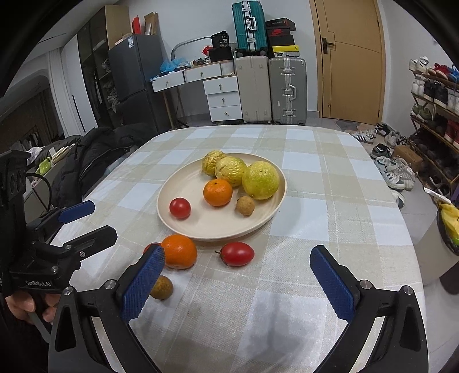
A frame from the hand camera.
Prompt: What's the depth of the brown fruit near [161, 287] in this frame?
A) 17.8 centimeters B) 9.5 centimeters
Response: A) 17.8 centimeters

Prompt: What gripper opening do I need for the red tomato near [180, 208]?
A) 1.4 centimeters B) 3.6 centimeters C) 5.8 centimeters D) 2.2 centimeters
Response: B) 3.6 centimeters

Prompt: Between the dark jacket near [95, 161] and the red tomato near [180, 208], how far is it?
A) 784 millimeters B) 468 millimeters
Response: A) 784 millimeters

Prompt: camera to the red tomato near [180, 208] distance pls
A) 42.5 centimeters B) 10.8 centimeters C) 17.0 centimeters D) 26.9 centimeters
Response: D) 26.9 centimeters

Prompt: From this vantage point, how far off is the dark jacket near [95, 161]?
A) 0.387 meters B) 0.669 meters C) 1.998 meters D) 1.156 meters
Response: B) 0.669 meters

